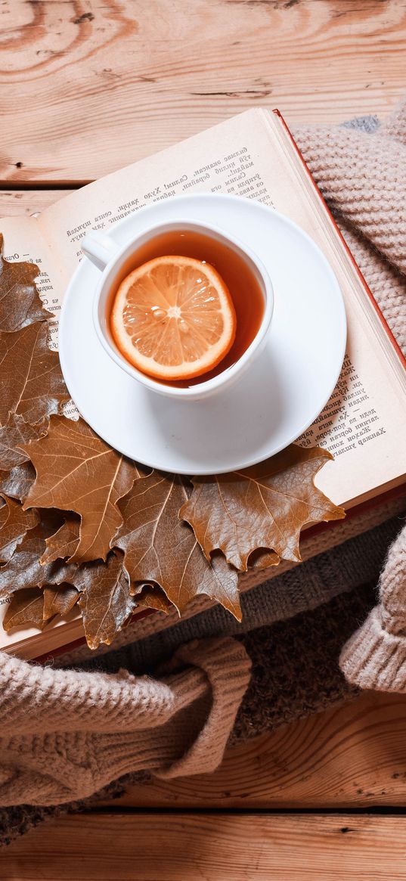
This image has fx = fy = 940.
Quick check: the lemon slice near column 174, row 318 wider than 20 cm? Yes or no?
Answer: No
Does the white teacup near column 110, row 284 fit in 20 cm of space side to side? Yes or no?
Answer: Yes
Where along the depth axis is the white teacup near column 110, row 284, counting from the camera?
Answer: 46.7 cm
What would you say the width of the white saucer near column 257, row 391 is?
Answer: 15.1 cm
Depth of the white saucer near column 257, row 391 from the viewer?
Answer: 50.3 cm
